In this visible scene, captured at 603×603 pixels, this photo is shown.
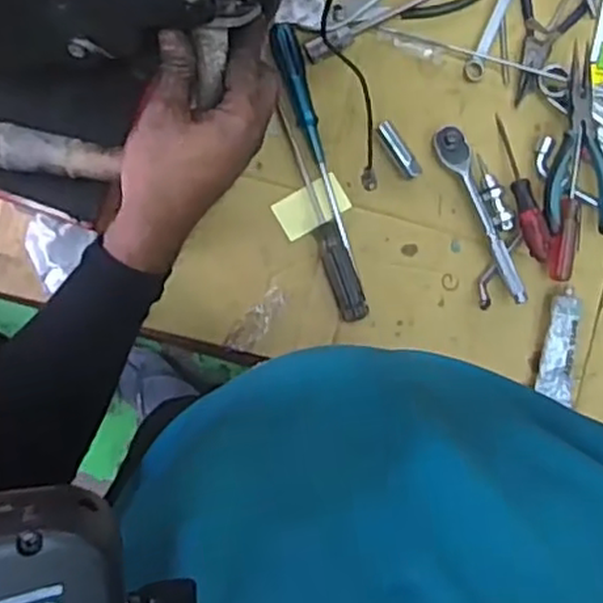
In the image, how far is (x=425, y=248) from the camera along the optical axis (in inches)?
30.36

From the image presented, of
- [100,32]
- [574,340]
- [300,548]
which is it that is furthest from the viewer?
[574,340]

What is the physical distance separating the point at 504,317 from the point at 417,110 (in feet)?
0.776

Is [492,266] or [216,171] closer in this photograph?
[216,171]

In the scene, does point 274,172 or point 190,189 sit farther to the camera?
point 274,172

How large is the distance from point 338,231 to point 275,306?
0.100 m

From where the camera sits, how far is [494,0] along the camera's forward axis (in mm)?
763

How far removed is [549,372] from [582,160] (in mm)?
225

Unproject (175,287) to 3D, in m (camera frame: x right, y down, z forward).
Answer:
(-0.124, -0.014, 0.762)

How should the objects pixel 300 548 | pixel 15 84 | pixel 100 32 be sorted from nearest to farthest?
pixel 300 548 → pixel 100 32 → pixel 15 84

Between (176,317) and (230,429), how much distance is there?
0.389 metres

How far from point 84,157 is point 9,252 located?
0.921 ft

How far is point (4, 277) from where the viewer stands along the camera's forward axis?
30.71 inches

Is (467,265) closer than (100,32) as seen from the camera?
No

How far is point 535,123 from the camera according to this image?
30.22 inches

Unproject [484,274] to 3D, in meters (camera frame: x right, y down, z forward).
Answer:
(0.193, -0.028, 0.767)

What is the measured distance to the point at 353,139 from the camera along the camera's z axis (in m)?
0.758

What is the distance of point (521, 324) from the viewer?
30.11 inches

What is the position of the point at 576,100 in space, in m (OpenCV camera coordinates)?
(0.281, -0.207, 0.732)

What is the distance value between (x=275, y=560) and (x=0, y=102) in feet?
1.389

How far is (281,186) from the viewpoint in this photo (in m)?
0.771

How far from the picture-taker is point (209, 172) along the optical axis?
0.470m

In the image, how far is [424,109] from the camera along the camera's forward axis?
2.527 ft
